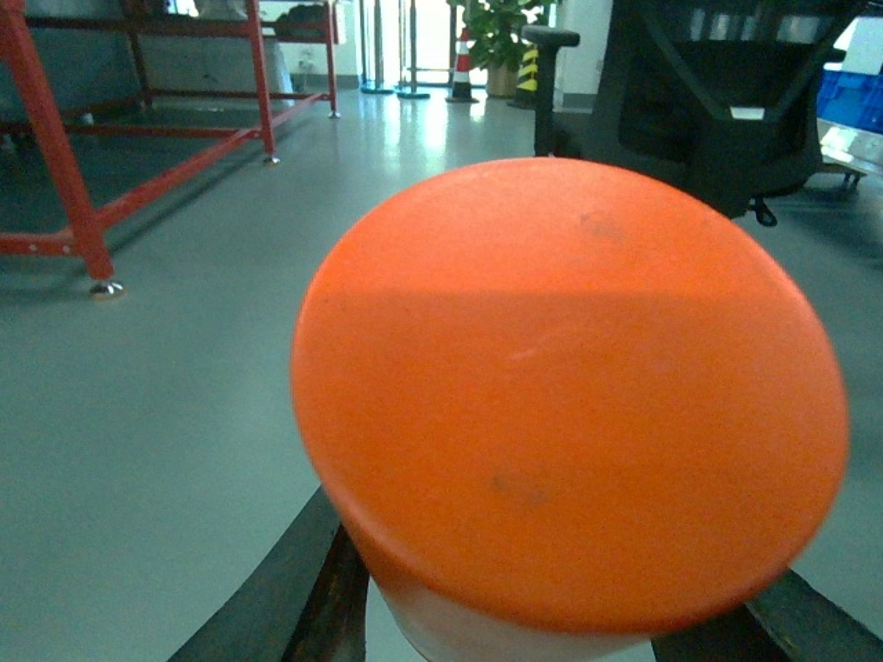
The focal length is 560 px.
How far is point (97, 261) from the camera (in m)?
1.364
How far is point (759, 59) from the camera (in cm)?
96.1
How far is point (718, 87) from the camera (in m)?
0.982
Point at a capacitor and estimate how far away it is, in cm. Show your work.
Pixel: (564, 392)
Edge pixels: (466, 167), (672, 630)
Apparent span = √((672 - 466)² + (630 - 167)²) = 507 px
True span ≈ 6.1 cm
Depth = focal length × true span / apparent span = 560 × 6.1 / 507 = 6.7 cm
